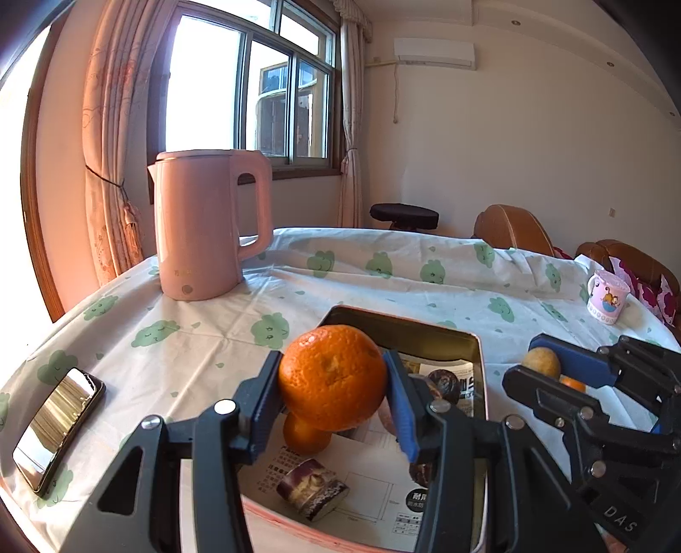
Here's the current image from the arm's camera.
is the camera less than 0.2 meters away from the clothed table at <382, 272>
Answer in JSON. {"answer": false}
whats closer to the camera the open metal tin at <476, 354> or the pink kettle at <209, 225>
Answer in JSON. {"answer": "open metal tin"}
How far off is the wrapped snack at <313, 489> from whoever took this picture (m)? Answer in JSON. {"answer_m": 0.108}
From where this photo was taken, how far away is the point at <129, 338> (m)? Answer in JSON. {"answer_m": 0.250}
